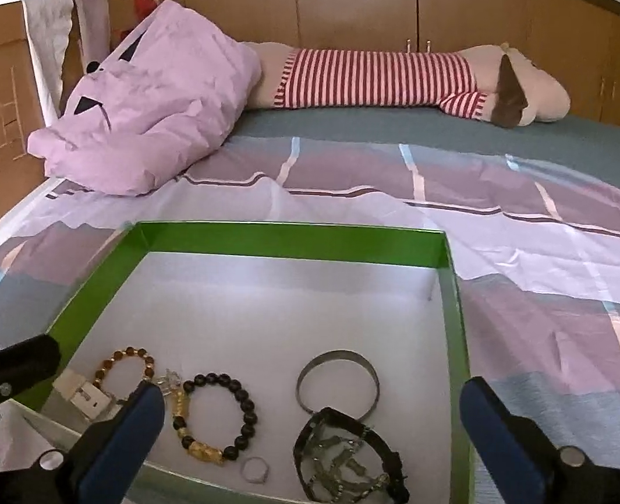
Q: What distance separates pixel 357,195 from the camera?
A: approx. 46.1cm
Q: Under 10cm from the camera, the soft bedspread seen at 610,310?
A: no
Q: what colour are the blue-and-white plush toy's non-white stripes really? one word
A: Red
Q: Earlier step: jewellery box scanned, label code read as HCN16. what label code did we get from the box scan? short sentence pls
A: The label code was HCN16.
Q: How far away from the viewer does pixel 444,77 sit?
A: approx. 80.2cm
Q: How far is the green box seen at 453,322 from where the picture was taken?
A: approx. 20.2cm
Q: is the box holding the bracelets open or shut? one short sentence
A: The box is open, with its contents visible.
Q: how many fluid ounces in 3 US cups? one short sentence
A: 3 US cups is 24 US fluid ounces.
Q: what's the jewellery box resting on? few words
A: A bed with a patterned bedspread
